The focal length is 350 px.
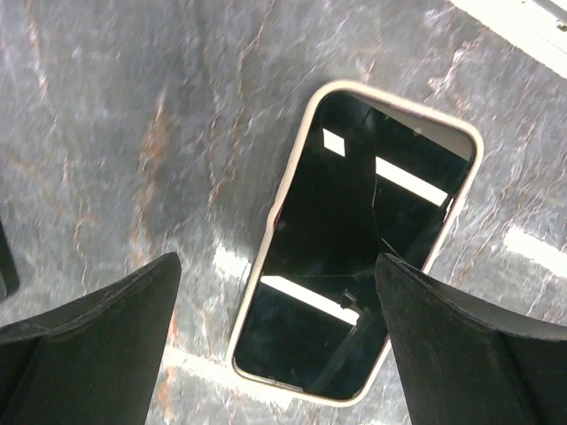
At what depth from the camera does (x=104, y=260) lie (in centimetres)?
16.6

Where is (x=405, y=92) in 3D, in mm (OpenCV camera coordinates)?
(52, -51, 144)

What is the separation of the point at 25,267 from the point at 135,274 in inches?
3.52

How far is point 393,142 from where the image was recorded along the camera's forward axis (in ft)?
0.46

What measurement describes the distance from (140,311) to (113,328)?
0.66 inches

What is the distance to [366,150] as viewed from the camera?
14.2 cm

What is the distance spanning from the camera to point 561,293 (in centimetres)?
17.5

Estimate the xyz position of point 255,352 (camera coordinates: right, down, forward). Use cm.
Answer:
(-1.3, 6.9, 17.1)

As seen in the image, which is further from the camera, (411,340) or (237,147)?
(237,147)

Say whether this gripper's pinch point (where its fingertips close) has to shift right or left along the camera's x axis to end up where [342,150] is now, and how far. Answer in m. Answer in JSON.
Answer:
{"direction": "right", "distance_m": 0.027}

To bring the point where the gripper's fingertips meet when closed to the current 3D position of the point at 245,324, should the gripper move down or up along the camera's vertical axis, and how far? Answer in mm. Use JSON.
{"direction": "down", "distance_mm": 33}

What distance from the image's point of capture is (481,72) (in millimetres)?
142

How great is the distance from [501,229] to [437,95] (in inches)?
2.85

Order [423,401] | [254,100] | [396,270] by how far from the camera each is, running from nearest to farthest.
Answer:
[423,401], [396,270], [254,100]

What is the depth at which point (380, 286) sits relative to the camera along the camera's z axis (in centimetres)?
14.5

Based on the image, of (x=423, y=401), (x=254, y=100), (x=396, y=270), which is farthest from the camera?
(x=254, y=100)

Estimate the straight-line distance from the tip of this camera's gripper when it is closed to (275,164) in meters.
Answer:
0.04

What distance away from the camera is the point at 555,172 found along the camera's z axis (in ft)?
0.51

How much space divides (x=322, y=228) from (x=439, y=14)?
98mm

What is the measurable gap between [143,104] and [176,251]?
68mm

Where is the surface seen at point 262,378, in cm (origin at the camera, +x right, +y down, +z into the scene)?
(-1.0, 8.4, 17.6)

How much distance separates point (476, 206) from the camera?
160 millimetres

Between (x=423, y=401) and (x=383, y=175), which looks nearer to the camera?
(x=423, y=401)

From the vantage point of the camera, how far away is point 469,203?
160 millimetres

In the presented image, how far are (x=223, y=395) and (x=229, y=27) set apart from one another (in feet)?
0.60

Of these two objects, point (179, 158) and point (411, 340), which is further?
point (179, 158)

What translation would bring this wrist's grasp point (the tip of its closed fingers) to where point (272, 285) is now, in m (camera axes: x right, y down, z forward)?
(-0.003, 0.013, 0.012)
